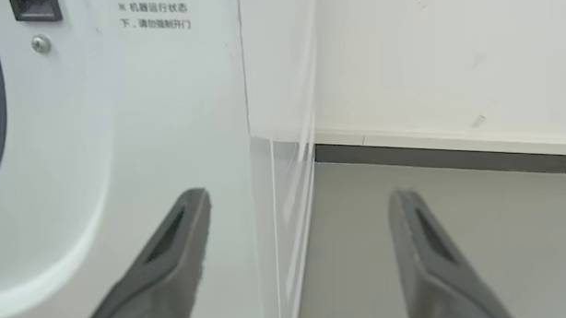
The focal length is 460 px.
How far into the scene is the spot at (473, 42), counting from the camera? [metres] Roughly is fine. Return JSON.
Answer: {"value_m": 0.77}
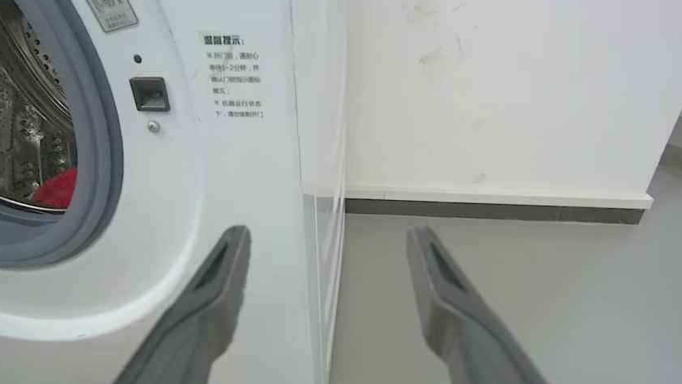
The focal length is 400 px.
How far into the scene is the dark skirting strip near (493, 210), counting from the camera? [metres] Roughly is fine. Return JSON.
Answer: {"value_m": 0.95}
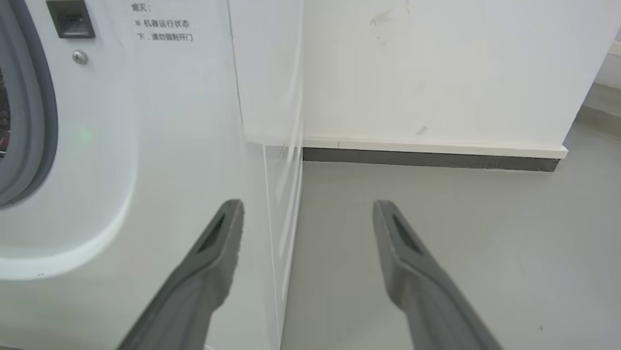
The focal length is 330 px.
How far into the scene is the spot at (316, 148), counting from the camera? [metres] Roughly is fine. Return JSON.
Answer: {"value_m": 0.92}
